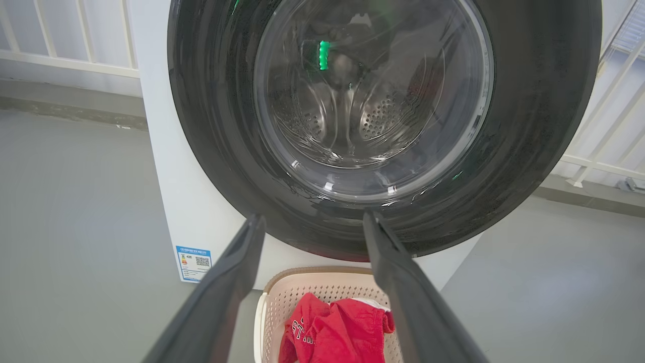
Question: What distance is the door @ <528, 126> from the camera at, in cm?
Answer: approx. 29.4 centimeters

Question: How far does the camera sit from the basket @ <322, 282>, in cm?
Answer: approx. 48.0 centimeters

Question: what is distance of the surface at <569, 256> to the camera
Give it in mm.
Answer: approx. 835 millimeters

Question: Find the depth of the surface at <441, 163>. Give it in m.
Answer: approx. 0.360 meters

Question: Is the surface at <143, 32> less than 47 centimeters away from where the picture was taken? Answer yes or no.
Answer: yes

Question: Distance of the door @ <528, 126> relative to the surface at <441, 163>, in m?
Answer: approx. 0.111 meters

